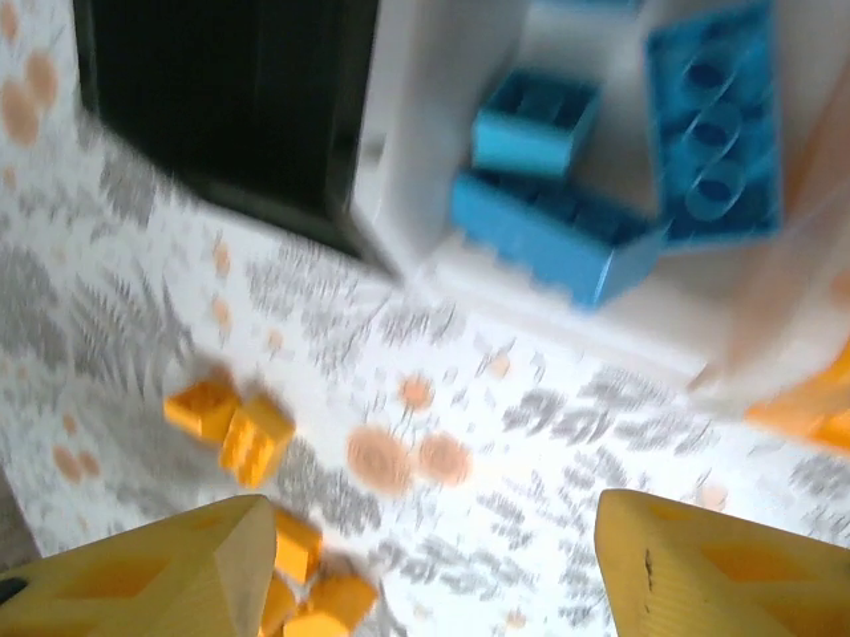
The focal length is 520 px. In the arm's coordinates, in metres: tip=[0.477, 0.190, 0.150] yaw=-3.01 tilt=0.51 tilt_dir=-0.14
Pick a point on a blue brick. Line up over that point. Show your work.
Blue brick: at (579, 242)
Where the gripper would land: (565, 347)
Gap right in the image: about 0.005 m
Gap up in the image: about 0.039 m
Image right, in the arm's axes = (cos(yaw), sin(yaw)) = (cos(-3.01), sin(-3.01)) = (-0.991, -0.131)
Image up, in the arm's axes = (-sin(yaw), cos(yaw)) = (0.131, -0.991)
Move = gap right * image right + gap up * image up = 0.005 * (-0.991, -0.131) + 0.039 * (0.131, -0.991) = (0.000, -0.039) m
Target = tip + move = (0.477, 0.190) + (0.000, -0.039) = (0.477, 0.151) m
Distance to move = sqrt(0.000^2 + (-0.039)^2) = 0.039 m
Lined up to begin with (within 0.02 m)? 0.039 >= 0.02, so no
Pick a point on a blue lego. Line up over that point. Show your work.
Blue lego: at (712, 80)
Where the gripper would land: (565, 347)
Gap right in the image: about 0.033 m
Gap up in the image: about 0.081 m
Image right, in the arm's axes = (cos(yaw), sin(yaw)) = (cos(-3.01), sin(-3.01)) = (-0.991, -0.131)
Image up, in the arm's axes = (-sin(yaw), cos(yaw)) = (0.131, -0.991)
Move = gap right * image right + gap up * image up = 0.033 * (-0.991, -0.131) + 0.081 * (0.131, -0.991) = (-0.022, -0.085) m
Target = tip + move = (0.477, 0.190) + (-0.022, -0.085) = (0.455, 0.105) m
Distance to move = sqrt((-0.022)^2 + (-0.085)^2) = 0.088 m
Lined up to begin with (within 0.02 m)? 0.088 >= 0.02, so no
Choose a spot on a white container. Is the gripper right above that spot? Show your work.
White container: at (444, 52)
Where the gripper would land: (565, 347)
Gap right in the image: about -0.036 m
Gap up in the image: about 0.091 m
Image right, in the arm's axes = (cos(yaw), sin(yaw)) = (cos(-3.01), sin(-3.01)) = (-0.991, -0.131)
Image up, in the arm's axes = (-sin(yaw), cos(yaw)) = (0.131, -0.991)
Move = gap right * image right + gap up * image up = -0.036 * (-0.991, -0.131) + 0.091 * (0.131, -0.991) = (0.048, -0.085) m
Target = tip + move = (0.477, 0.190) + (0.048, -0.085) = (0.525, 0.105) m
Distance to move = sqrt(0.048^2 + (-0.085)^2) = 0.098 m
Lined up (within 0.02 m)? 0.098 >= 0.02, so no
